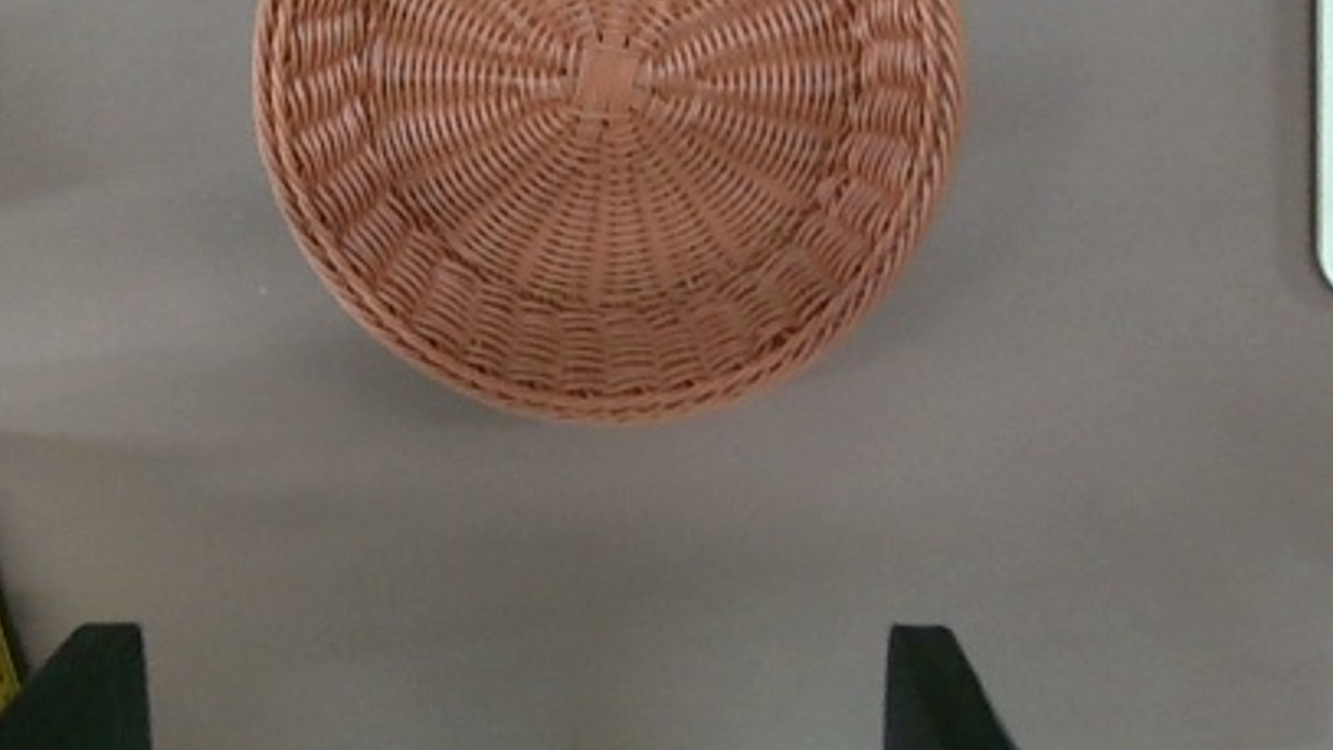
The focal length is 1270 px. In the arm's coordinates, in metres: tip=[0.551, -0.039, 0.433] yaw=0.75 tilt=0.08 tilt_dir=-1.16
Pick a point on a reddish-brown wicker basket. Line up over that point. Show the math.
Reddish-brown wicker basket: pixel (607, 27)
Spot straight below the gripper: (612, 131)
Error right in the picture: about -0.002 m
Error up in the picture: about 0.047 m
Picture right, in the arm's axes = (cos(yaw), sin(yaw)) = (cos(0.75), sin(0.75)) = (0.732, 0.682)
Picture up, in the arm's axes = (-sin(yaw), cos(yaw)) = (-0.682, 0.732)
Move = error right * picture right + error up * picture up = -0.002 * (0.732, 0.682) + 0.047 * (-0.682, 0.732) = (-0.034, 0.033) m
Goal = tip + move = (0.551, -0.039) + (-0.034, 0.033) = (0.517, -0.006) m
Distance to move = sqrt((-0.034)^2 + 0.033^2) = 0.047 m
Lined up before the move (within 0.02 m)? 0.047 >= 0.02, so no
